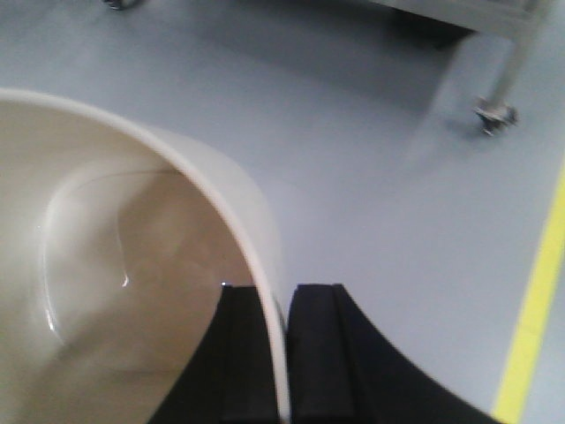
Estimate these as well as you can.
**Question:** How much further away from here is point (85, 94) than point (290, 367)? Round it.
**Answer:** 60 in

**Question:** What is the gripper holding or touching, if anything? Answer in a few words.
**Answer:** The rim of an off-white container

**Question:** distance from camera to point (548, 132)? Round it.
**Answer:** 52 in

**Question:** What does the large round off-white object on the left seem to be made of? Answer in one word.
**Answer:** Plastic

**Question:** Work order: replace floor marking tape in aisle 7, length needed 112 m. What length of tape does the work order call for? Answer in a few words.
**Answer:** 112 m

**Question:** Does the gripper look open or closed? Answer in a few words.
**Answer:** Nearly closed

